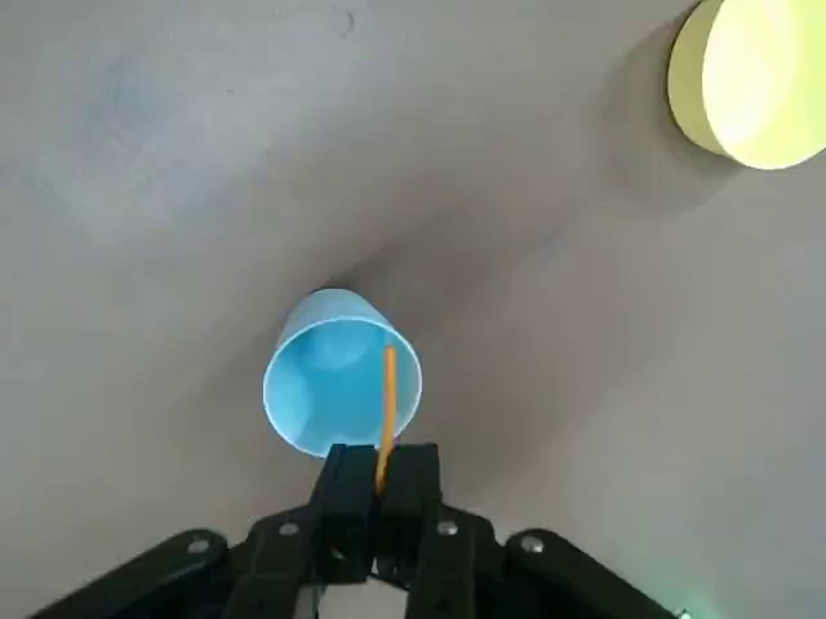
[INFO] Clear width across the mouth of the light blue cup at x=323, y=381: 71 millimetres
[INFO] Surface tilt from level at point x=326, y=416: 84 deg
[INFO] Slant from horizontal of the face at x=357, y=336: 13 deg
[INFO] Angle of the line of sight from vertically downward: 22 deg
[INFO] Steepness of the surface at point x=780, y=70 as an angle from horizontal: 11 deg
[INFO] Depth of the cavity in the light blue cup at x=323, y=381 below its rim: 73 millimetres
